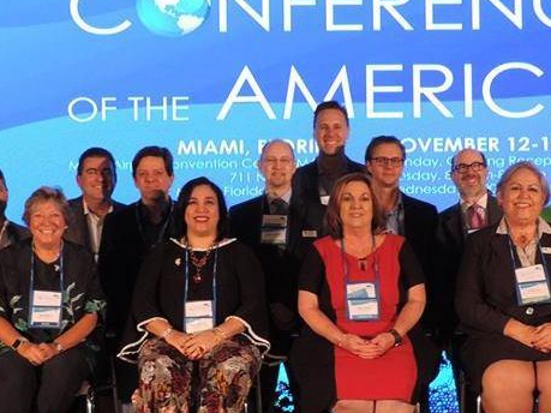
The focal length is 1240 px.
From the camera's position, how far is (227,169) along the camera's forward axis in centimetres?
635

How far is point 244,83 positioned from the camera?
6.41m

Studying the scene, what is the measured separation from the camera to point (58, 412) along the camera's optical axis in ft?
15.0

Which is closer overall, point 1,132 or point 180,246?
point 180,246

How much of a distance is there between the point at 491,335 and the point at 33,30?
314 cm

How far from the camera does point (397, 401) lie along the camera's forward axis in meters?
4.48

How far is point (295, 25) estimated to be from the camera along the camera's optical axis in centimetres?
644

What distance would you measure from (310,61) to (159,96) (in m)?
0.80

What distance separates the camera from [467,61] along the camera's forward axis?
6368mm

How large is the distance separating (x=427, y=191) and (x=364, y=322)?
6.09 feet

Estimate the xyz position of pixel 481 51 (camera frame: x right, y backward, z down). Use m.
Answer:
(1.06, -6.37, -0.80)

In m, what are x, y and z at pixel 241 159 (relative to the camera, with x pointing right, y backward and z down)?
(-0.17, -6.36, -0.24)

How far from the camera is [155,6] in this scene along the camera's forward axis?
21.2 feet

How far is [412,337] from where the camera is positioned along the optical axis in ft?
15.1

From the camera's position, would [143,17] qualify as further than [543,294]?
Yes

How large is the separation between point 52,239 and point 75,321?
321mm

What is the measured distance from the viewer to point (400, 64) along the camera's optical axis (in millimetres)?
6369

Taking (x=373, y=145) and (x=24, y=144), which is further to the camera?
(x=24, y=144)

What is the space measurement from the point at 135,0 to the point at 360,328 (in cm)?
264

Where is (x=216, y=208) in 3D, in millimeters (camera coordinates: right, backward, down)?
(-222, -4702, 7)

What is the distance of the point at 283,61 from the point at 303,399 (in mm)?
2356
